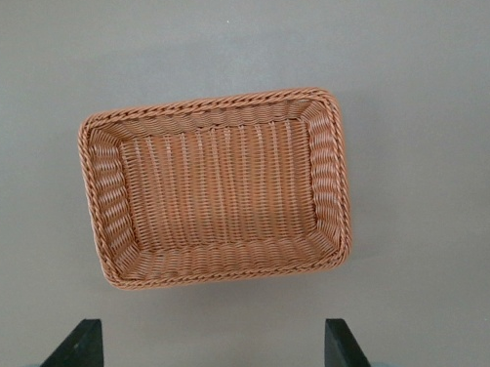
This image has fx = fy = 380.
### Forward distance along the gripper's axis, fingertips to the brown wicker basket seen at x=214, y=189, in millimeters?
Around 396 mm.

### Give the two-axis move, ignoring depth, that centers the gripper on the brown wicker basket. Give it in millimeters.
26 mm left, 20 mm up.

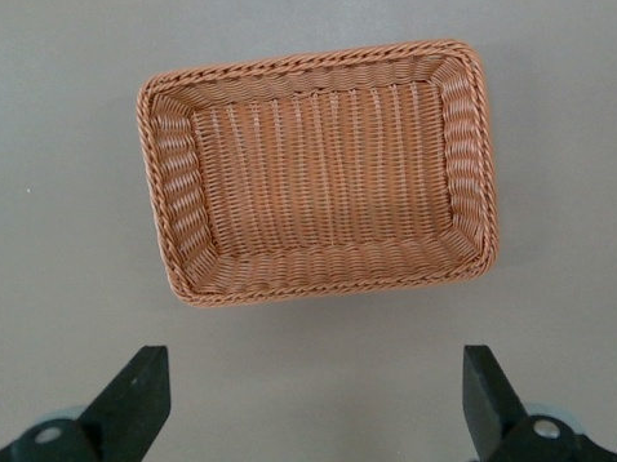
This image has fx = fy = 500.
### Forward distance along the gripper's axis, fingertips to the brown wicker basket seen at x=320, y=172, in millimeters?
Around 396 mm.

